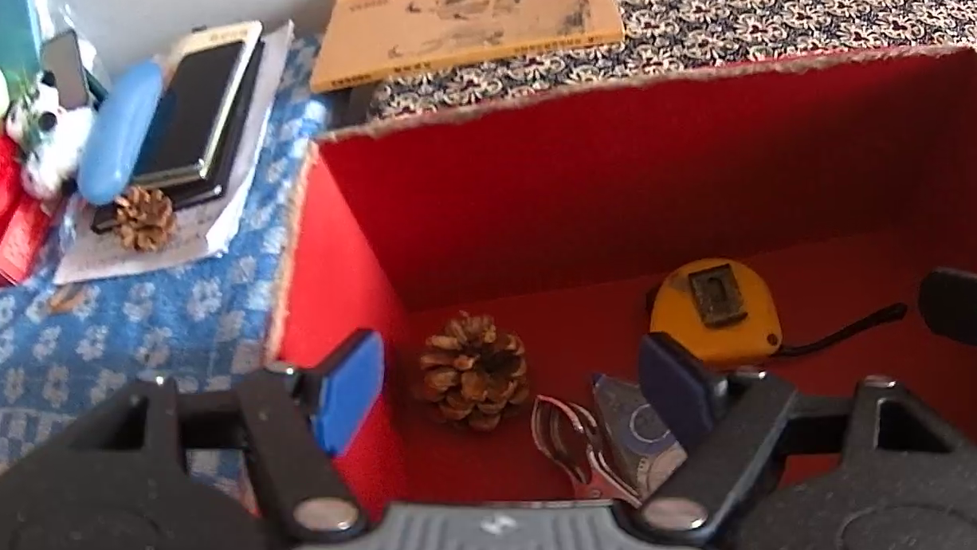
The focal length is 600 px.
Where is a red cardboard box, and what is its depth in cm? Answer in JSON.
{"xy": [358, 241], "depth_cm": 24.0}
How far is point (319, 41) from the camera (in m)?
0.524
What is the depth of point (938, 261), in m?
0.242
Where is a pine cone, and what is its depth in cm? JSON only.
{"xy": [473, 369], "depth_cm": 23.9}
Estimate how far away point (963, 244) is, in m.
0.220
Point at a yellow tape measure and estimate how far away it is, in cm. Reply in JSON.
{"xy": [716, 305], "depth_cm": 25.1}
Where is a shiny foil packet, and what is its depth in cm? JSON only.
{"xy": [613, 437], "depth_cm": 23.0}
